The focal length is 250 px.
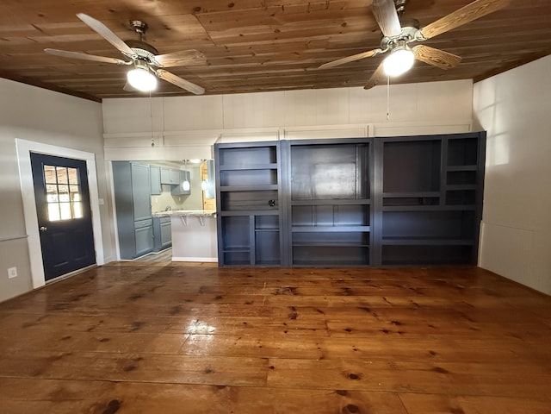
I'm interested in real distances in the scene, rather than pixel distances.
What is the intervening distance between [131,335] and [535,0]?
4.60 meters

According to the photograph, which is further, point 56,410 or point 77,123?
point 77,123

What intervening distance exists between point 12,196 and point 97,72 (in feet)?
6.42

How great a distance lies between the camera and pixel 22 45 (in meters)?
2.64

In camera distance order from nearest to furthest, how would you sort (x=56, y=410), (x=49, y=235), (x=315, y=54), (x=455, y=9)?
(x=56, y=410)
(x=455, y=9)
(x=315, y=54)
(x=49, y=235)

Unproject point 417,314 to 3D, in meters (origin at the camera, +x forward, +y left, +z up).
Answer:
(2.45, -1.41, -1.07)

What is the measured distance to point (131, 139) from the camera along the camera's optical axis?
4480 millimetres

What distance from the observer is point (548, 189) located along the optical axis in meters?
2.86

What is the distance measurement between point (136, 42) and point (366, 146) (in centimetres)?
332

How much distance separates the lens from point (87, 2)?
204 centimetres

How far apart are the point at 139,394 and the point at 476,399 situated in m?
2.06

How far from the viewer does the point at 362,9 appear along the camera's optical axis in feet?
7.18

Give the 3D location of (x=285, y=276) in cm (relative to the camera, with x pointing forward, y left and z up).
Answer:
(363, -15, -103)

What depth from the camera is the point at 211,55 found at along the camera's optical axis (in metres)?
2.97

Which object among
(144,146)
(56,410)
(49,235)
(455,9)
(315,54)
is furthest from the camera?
(144,146)

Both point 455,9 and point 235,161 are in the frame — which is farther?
point 235,161

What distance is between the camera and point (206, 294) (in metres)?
3.04

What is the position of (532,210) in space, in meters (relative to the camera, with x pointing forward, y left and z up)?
(3.04, -3.18, -0.04)

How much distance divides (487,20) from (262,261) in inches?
160

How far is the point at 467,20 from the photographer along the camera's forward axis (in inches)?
72.7

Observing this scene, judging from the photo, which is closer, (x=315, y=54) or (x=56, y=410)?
(x=56, y=410)

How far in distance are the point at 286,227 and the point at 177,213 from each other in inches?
80.1

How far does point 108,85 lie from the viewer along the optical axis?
3.84 metres
